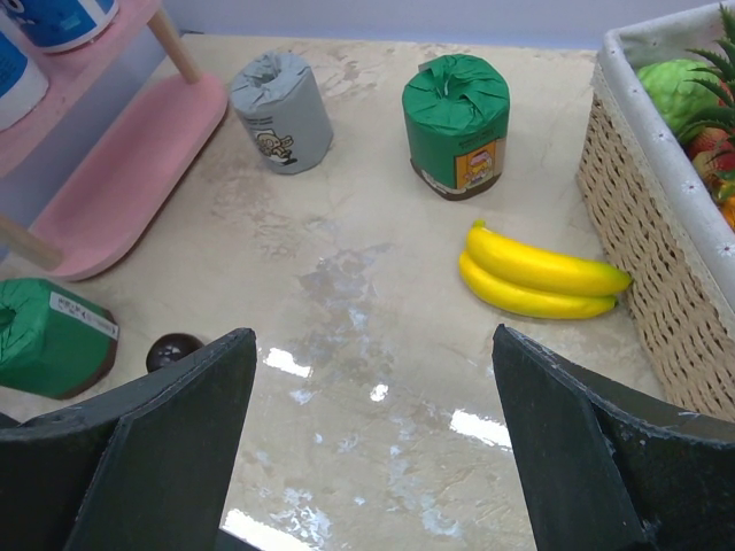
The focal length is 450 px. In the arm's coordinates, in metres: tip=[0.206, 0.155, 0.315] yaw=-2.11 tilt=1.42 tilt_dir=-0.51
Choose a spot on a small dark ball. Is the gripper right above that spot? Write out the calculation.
Small dark ball: pixel (172, 347)
Where the gripper would land: (452, 473)
Error right in the image ~ -0.273 m
Error up in the image ~ 0.122 m
Image right, in the arm's axes = (cos(yaw), sin(yaw)) = (cos(-2.11), sin(-2.11)) = (-0.513, -0.858)
Image up, in the arm's axes = (-sin(yaw), cos(yaw)) = (0.858, -0.513)
Move = error right * image right + error up * image up = -0.273 * (-0.513, -0.858) + 0.122 * (0.858, -0.513) = (0.245, 0.172) m
Target = tip + move = (0.206, 0.155) + (0.245, 0.172) = (0.451, 0.327) m
Distance to move = sqrt(0.245**2 + 0.172**2) = 0.299 m
Lined up (within 0.02 m)? 0.299 >= 0.02, so no
